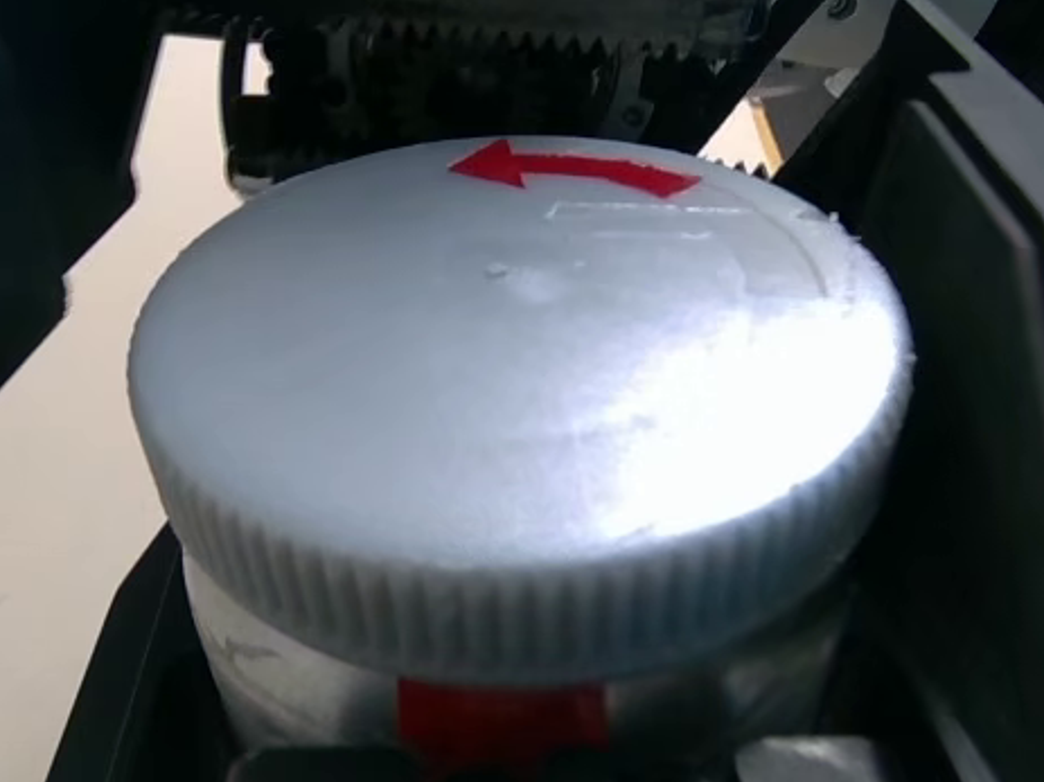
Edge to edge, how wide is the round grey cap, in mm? 65 mm.
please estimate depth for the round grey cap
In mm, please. 74 mm.
